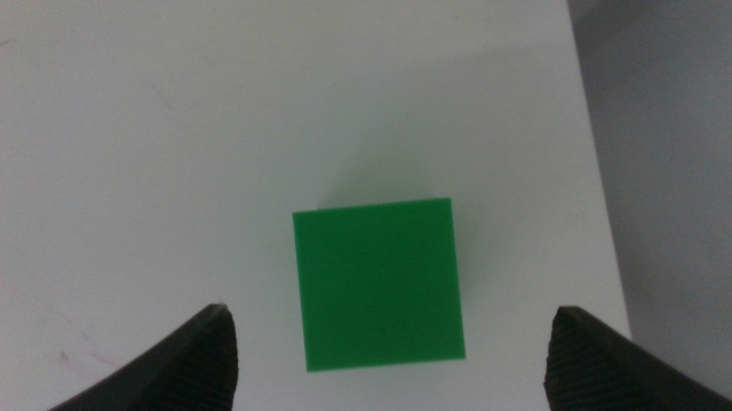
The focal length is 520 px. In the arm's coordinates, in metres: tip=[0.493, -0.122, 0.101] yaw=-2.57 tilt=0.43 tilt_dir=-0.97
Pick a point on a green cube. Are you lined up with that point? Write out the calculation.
Green cube: at (378, 283)
Going straight down, the gripper lands at: (386, 324)
Error right in the image ≈ -0.003 m
Error up in the image ≈ 0.012 m
Image right, in the arm's axes = (cos(yaw), sin(yaw)) = (cos(-2.57), sin(-2.57)) = (-0.841, -0.541)
Image up, in the arm's axes = (-sin(yaw), cos(yaw)) = (0.541, -0.841)
Move = error right × image right + error up × image up = -0.003 × (-0.841, -0.541) + 0.012 × (0.541, -0.841) = (0.009, -0.008) m
Goal = tip + move = (0.493, -0.122) + (0.009, -0.008) = (0.502, -0.130) m
Length of the move = √(0.009² + (-0.008)²) = 0.012 m
Lined up (within 0.02 m)? 0.012 < 0.02, so yes
